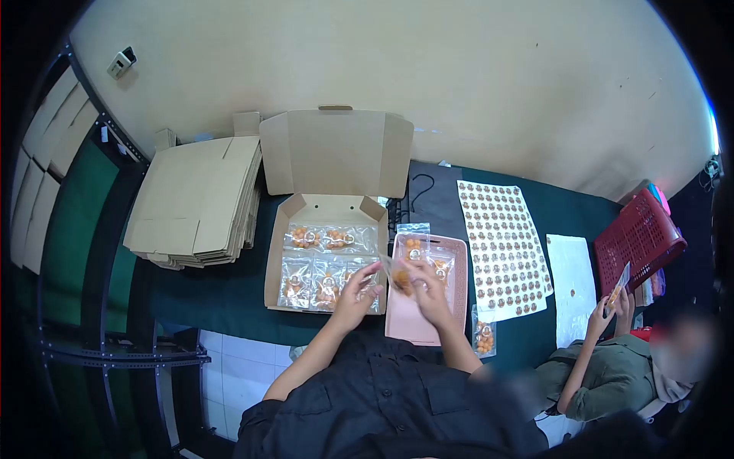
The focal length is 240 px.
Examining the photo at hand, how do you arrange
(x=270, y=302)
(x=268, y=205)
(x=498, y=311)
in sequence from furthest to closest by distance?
(x=268, y=205)
(x=498, y=311)
(x=270, y=302)

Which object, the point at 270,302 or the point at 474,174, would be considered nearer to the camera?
the point at 270,302

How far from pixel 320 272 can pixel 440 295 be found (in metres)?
0.381

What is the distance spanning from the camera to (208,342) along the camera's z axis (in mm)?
1176

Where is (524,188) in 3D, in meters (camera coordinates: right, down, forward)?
(0.657, -0.191, 0.838)

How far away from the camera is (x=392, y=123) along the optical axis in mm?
647

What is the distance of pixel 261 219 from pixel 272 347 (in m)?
0.936

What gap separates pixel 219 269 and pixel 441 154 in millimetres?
865

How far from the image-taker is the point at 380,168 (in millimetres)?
744

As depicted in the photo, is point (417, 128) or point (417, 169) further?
point (417, 169)

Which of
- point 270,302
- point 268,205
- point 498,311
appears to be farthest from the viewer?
point 268,205

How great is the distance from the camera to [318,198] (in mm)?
800

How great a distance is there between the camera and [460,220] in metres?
0.752

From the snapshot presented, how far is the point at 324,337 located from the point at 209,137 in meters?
0.758

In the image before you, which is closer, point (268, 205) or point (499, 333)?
point (499, 333)

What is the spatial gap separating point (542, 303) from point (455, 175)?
0.595 m

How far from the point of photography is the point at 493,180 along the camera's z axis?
843 millimetres

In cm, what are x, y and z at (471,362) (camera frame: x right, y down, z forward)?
(19.4, 25.1, 37.5)

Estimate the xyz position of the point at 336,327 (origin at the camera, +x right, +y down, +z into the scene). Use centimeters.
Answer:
(-6.4, 17.4, 40.3)

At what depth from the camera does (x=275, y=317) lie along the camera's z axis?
0.615 meters

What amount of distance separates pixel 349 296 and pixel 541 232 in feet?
2.779

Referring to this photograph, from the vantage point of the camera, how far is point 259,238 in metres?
0.723

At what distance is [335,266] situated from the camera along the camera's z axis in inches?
27.27
